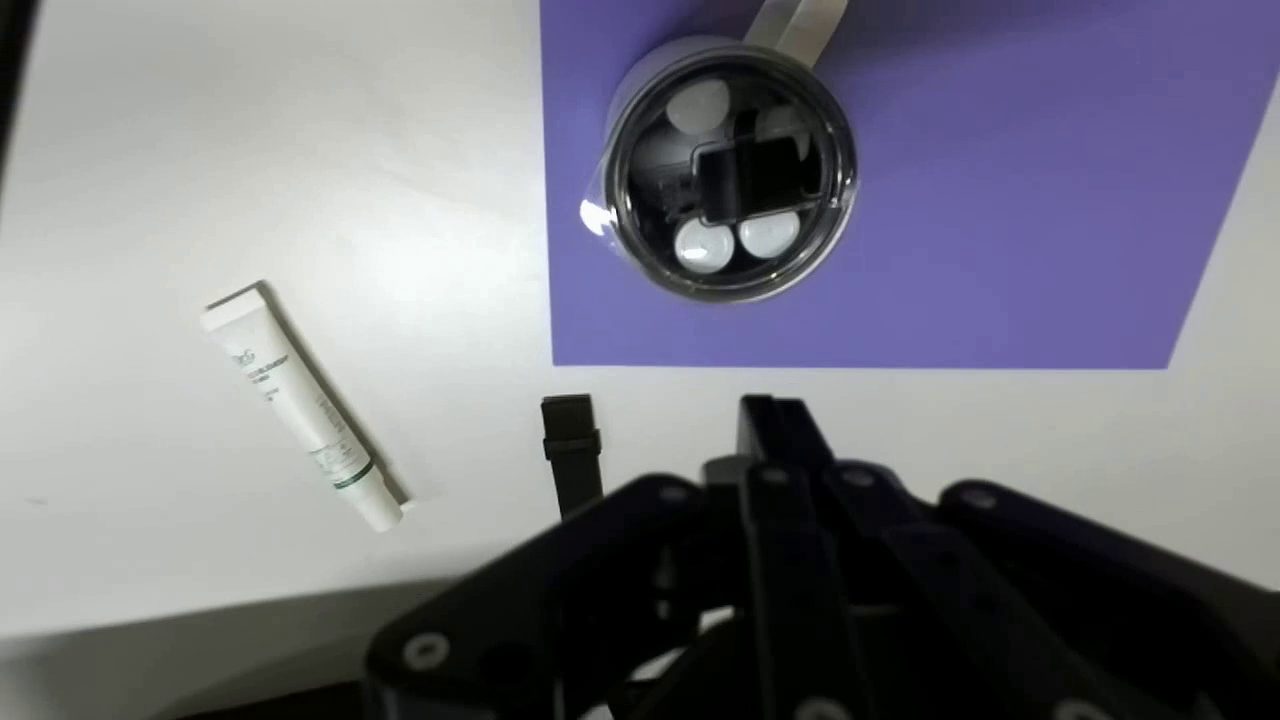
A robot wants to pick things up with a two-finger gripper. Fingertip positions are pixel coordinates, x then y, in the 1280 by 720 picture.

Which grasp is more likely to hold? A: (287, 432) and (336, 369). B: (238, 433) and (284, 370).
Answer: A

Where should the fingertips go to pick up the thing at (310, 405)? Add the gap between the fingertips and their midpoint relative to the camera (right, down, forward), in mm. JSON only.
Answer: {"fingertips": [[290, 446], [365, 394]], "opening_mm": 54, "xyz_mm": [-166, 30, 385]}

